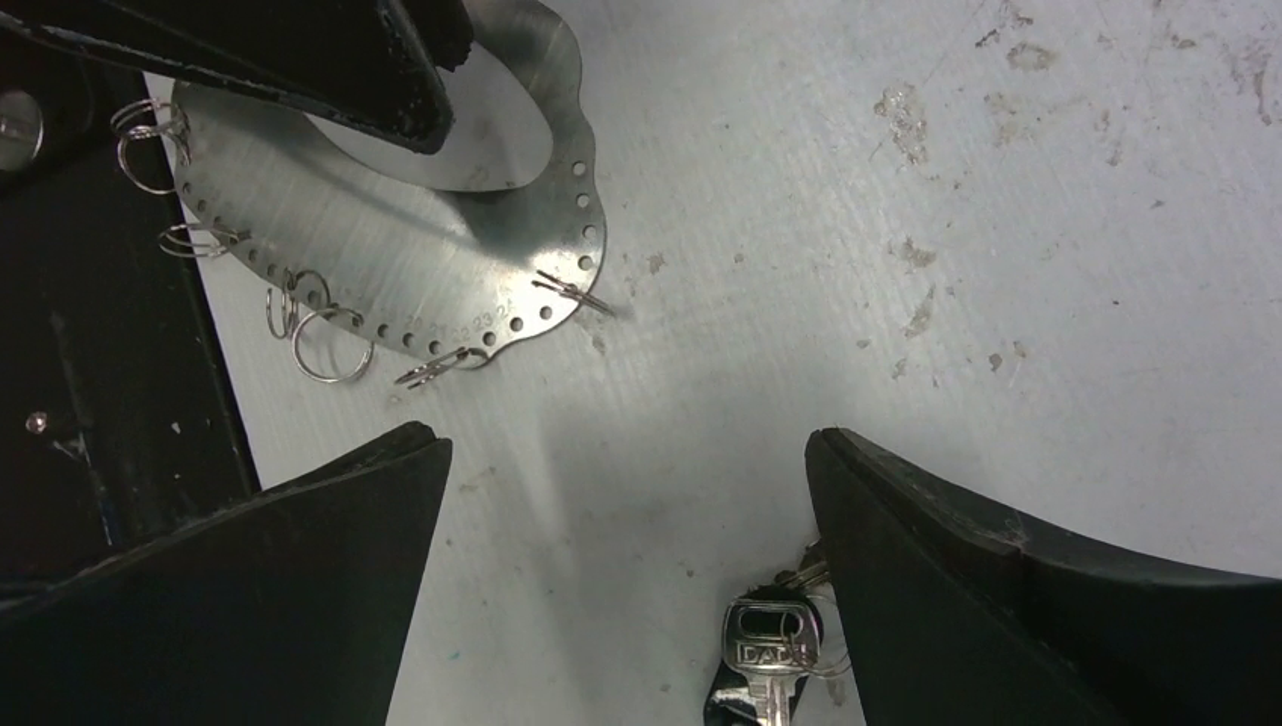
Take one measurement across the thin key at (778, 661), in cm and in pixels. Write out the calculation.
Actual size ≈ 2.1 cm
Edge pixels: (726, 661), (808, 661)
Size in pixels = 808 − 726 = 82 px
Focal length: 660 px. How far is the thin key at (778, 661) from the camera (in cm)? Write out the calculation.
Distance = focal length × actual size / size in pixels = 660 × 2.1 / 82 = 16.9 cm
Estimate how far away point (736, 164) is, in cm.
18.0
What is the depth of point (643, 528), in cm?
18.4
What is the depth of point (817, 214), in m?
0.174
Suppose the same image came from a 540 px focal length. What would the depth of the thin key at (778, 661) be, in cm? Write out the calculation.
Distance = focal length × actual size / size in pixels = 540 × 2.1 / 82 = 13.8 cm
